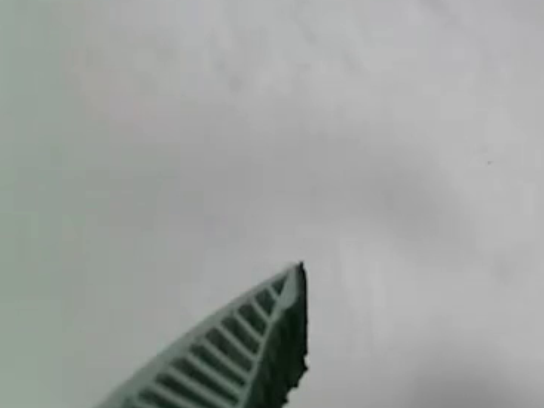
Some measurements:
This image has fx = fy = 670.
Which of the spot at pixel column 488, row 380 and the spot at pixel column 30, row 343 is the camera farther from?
The spot at pixel column 30, row 343
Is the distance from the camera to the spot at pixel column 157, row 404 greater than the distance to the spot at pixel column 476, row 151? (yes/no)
No
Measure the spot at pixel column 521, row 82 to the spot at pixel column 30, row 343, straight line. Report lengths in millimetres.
~195 millimetres
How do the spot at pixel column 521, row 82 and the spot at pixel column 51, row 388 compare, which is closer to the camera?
The spot at pixel column 521, row 82
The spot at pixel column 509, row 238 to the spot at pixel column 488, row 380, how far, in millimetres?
~45 millimetres
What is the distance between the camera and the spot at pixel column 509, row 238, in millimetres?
~193 millimetres
